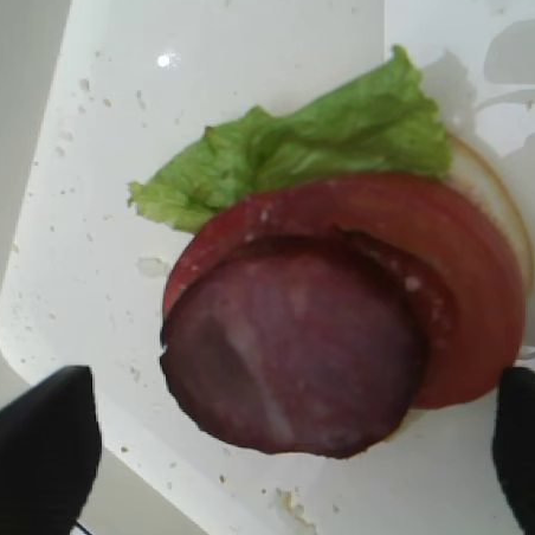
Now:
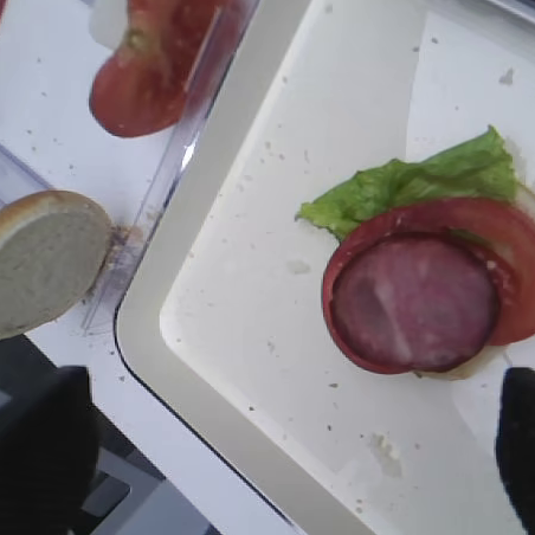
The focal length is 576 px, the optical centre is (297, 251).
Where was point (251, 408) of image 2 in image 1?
[124, 449]
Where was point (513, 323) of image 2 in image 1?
[449, 378]
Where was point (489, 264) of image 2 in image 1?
[409, 283]
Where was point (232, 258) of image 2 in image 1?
[67, 254]
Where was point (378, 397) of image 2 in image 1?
hidden
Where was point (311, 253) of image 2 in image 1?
[168, 247]
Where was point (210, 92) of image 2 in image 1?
out of view
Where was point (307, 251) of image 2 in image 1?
[162, 244]
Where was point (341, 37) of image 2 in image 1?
out of view
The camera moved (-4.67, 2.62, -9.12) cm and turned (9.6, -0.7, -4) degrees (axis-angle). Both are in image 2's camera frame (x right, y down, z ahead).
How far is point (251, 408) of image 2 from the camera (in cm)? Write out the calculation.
In image 1: (124, 449)
Lens distortion: small
With the camera's turn undone = (124, 449) rotated by (-9.6, 0.7, 4) degrees = (101, 550)
Shift in x = 101 - 251 = -150 px
Pixels from centre = 101 - 297 = -196 px
Depth = (focal length * move right - pixels from centre * move ahead) / shift = (576 * (-4.67) - (-196) * (-9.12)) / (-150) = (-2689.92 - 1787.52) / (-150) = -4477.44 / (-150) = 29.8 cm
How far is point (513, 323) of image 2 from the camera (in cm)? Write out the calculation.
In image 1: (449, 378)
Lens distortion: small
With the camera's turn undone = (449, 378) rotated by (-9.6, 0.7, 4) degrees = (452, 496)
Shift in y = 496 - 323 = 173 px
Pixels from centre = 496 - 251 = 245 px
Depth = (focal length * move down - pixels from centre * move ahead) / shift = (576 * 2.62 - 245 * (-9.12)) / 173 = (1509.12 - (-2234.4)) / 173 = 3743.52 / 173 = 21.6 cm
